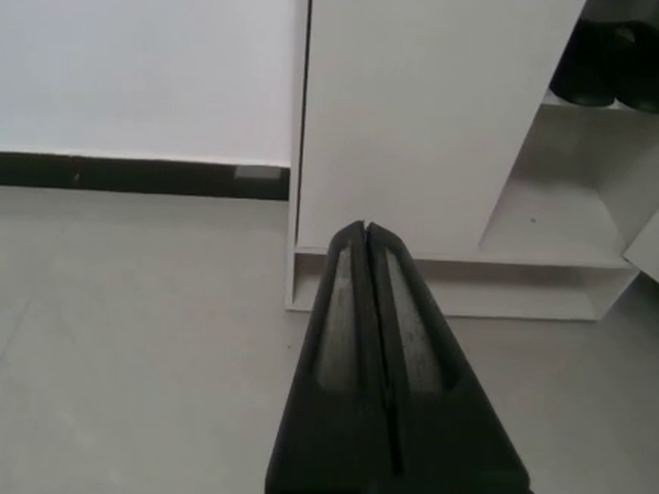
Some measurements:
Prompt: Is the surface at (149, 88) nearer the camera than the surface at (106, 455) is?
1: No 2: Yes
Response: 1

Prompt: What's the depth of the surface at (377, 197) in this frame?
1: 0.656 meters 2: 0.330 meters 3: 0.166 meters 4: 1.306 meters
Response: 1

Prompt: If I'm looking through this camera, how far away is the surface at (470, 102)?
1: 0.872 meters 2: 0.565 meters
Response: 2

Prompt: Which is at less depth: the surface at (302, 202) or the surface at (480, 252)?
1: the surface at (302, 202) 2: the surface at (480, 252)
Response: 1

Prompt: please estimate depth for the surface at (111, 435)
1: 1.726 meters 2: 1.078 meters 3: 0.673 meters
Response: 3

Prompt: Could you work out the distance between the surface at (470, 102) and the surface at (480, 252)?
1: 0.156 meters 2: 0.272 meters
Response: 2

